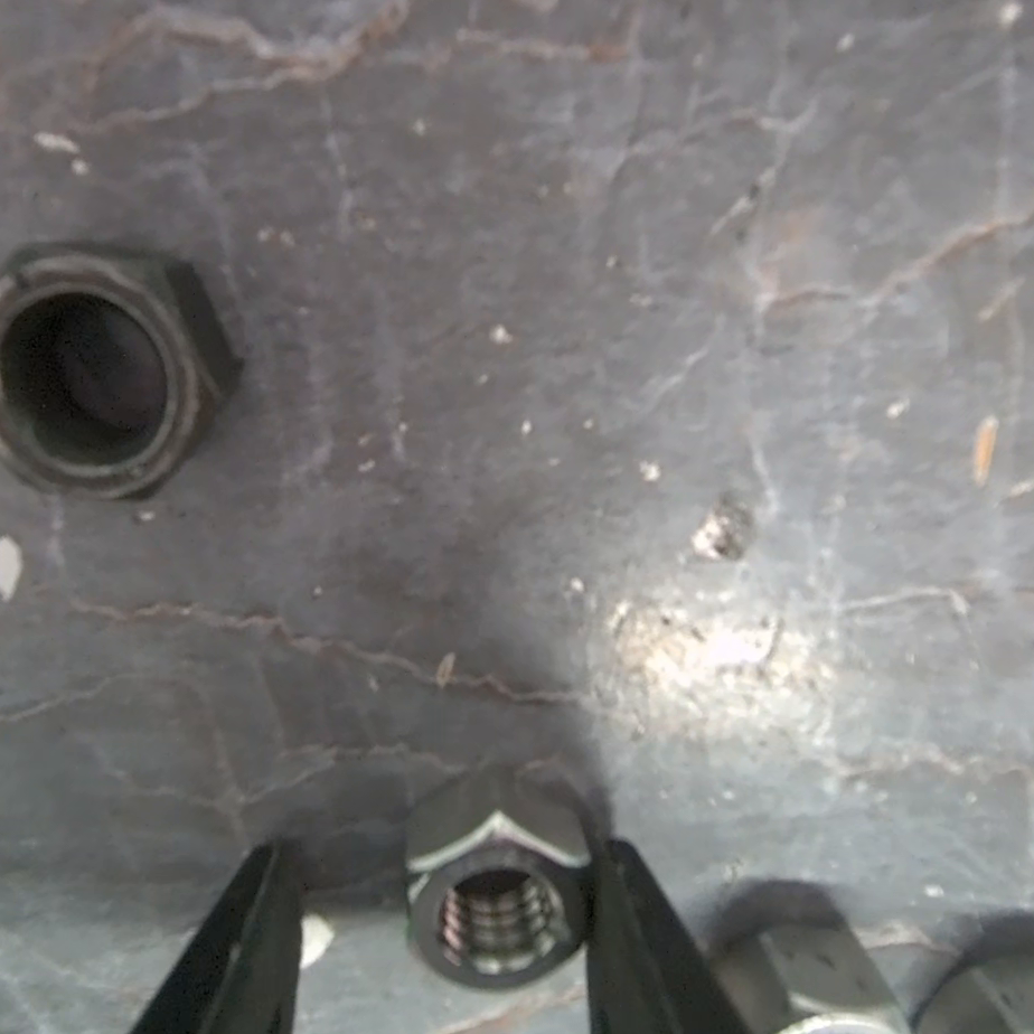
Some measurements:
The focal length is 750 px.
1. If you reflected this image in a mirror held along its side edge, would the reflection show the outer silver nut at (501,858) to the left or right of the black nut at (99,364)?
left
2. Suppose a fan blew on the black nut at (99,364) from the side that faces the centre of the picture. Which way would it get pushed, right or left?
left
